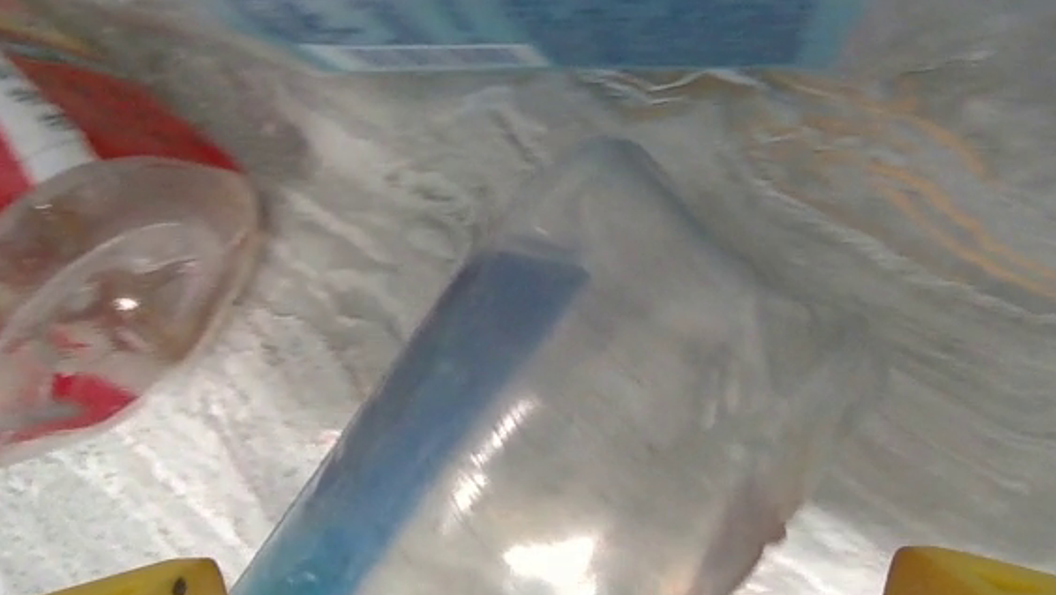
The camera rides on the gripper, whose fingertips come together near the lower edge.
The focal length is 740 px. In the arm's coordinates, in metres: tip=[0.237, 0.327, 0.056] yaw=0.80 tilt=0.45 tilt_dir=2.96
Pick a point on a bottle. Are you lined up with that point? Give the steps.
Bottle: at (608, 415)
Spot straight below the gripper: (602, 513)
Error right in the image ~ 0.001 m
Error up in the image ~ 0.016 m
Image right, in the arm's axes = (cos(yaw), sin(yaw)) = (cos(0.80), sin(0.80)) = (0.697, 0.717)
Image up, in the arm's axes = (-sin(yaw), cos(yaw)) = (-0.717, 0.697)
Move = error right * image right + error up * image up = 0.001 * (0.697, 0.717) + 0.016 * (-0.717, 0.697) = (-0.011, 0.012) m
Target = tip + move = (0.237, 0.327) + (-0.011, 0.012) = (0.226, 0.339) m
Length of the move = sqrt((-0.011)**2 + 0.012**2) = 0.016 m
Lined up (within 0.02 m)? 0.016 < 0.02, so yes
